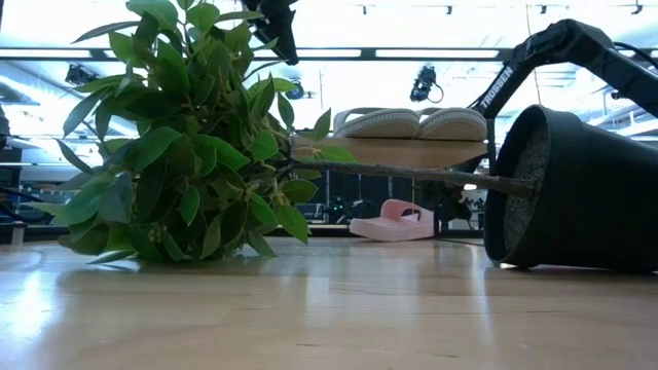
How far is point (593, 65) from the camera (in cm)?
51.3
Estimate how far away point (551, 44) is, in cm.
55.5
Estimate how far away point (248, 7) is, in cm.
48.0
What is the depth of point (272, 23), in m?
0.47
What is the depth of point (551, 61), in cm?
62.3
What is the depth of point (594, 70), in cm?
51.2
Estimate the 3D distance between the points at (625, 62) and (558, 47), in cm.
10.1
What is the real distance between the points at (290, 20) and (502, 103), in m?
0.47
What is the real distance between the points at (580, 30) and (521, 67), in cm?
12.0
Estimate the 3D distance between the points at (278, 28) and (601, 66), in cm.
48.8
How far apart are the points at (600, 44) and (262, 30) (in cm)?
50.5
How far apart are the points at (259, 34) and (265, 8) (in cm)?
11.7
